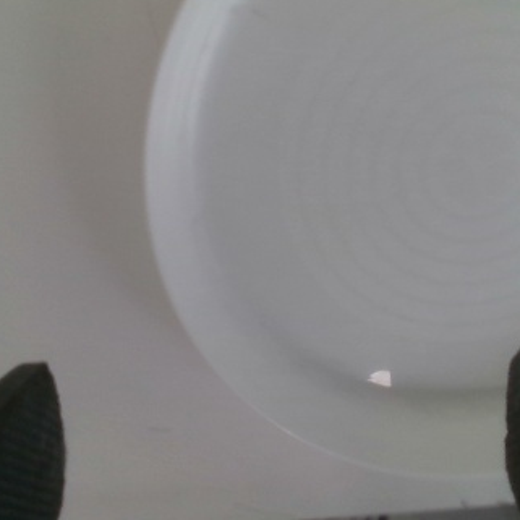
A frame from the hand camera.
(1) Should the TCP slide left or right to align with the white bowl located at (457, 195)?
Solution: right
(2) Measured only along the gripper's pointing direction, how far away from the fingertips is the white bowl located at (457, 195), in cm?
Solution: approximately 10 cm
